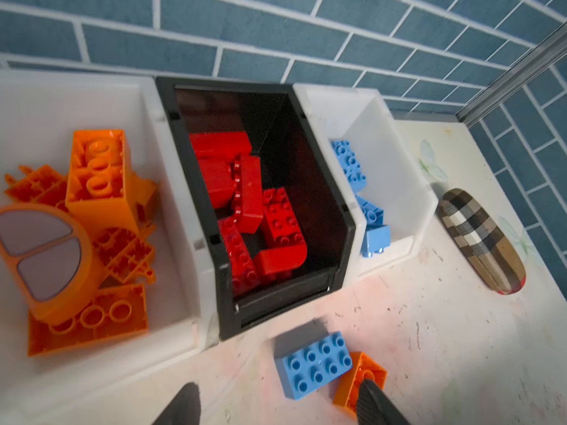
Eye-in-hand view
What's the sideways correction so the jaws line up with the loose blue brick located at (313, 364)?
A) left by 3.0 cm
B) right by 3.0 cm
B
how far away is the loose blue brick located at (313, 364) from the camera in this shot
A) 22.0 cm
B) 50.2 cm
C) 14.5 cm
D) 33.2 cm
A
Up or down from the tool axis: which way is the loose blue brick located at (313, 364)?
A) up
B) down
B
